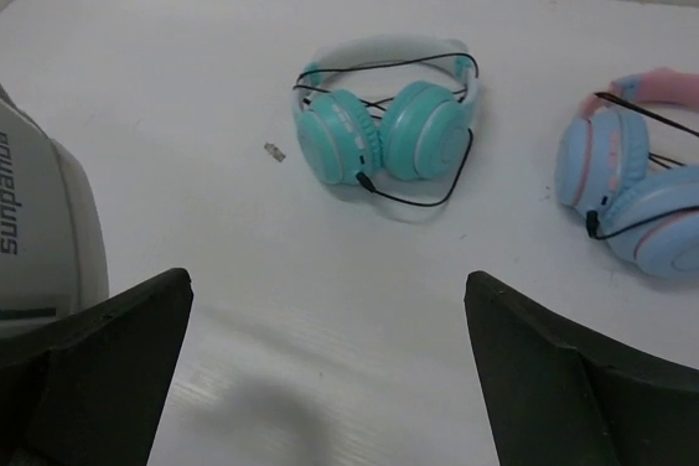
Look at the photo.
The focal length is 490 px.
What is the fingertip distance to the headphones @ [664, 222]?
27.5 cm
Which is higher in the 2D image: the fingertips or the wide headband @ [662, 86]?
The wide headband @ [662, 86]
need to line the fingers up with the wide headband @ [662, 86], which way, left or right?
Right
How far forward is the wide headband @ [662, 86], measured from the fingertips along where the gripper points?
29.4 cm
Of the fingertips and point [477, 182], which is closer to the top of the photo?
Point [477, 182]
